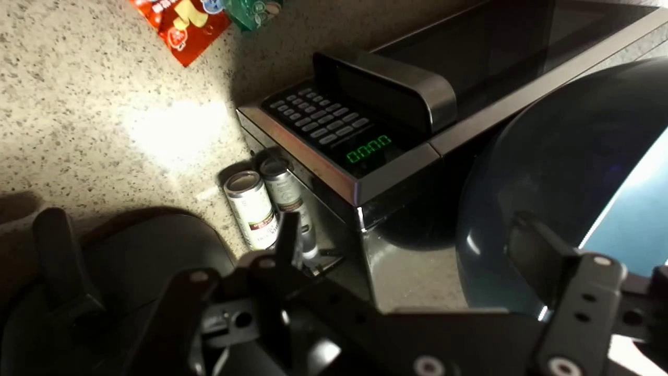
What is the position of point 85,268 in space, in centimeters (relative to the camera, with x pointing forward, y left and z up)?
(35.3, 23.1, -7.4)

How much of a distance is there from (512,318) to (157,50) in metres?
0.434

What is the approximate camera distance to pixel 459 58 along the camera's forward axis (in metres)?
0.448

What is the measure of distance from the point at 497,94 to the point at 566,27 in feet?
0.615

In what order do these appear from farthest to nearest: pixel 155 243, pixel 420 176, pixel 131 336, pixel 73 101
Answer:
pixel 155 243 > pixel 73 101 > pixel 131 336 > pixel 420 176

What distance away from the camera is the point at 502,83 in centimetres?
38.4

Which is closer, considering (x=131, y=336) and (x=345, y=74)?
(x=131, y=336)

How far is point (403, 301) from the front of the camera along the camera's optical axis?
38.1 cm

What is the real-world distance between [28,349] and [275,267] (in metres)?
0.405

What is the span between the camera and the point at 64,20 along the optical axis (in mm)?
359

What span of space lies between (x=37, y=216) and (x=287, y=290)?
0.408 meters

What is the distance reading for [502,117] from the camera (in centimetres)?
34.5

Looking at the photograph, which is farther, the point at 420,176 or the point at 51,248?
the point at 51,248

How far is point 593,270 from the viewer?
0.365 ft

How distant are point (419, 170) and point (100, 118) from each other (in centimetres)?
34.2

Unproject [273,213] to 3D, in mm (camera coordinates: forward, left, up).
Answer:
(551, 90, -35)

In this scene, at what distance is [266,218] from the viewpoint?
537 mm

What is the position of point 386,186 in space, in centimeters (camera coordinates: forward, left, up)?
(29.9, -3.9, 0.2)

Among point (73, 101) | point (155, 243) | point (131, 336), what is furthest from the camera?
point (155, 243)

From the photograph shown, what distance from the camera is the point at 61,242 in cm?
36.5

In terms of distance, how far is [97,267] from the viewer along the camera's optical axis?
41.6cm

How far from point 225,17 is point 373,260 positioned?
1.011 ft

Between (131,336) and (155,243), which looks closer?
(131,336)
